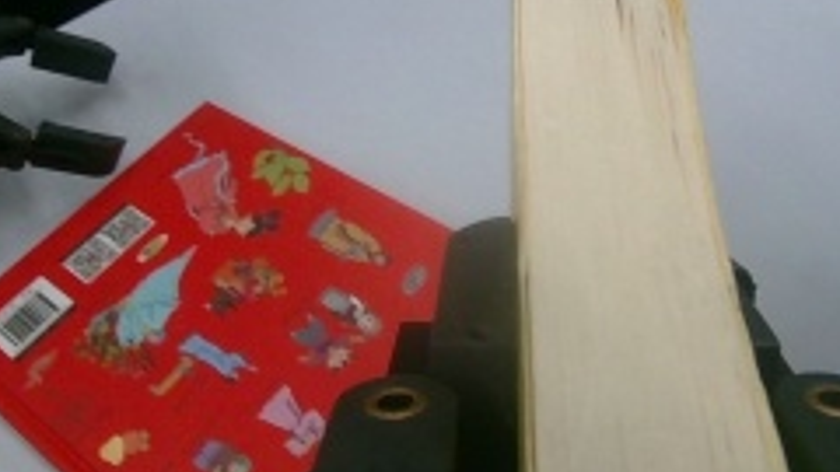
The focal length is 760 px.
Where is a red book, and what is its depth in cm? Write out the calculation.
Location: (215, 316)
Edges: (53, 467), (349, 179)
Apparent size = √((349 - 53)² + (467 - 179)²) = 413 px
Real size ≈ 17.3 cm
Depth = focal length × real size / apparent size = 760 × 17.3 / 413 = 31.8 cm
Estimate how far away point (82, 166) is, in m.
0.375
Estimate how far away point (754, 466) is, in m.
0.063
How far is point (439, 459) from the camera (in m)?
0.065
